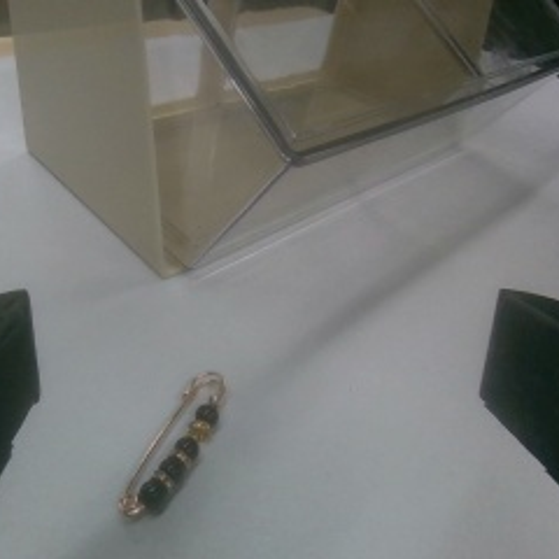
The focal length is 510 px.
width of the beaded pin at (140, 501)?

15 mm

